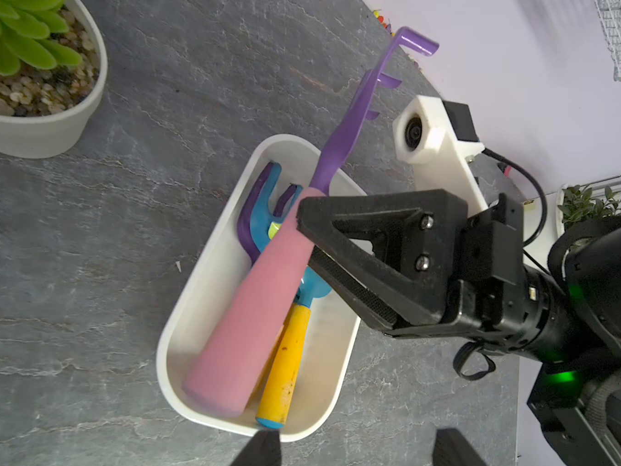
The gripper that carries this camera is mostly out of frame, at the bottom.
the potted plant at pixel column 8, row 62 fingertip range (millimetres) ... 223
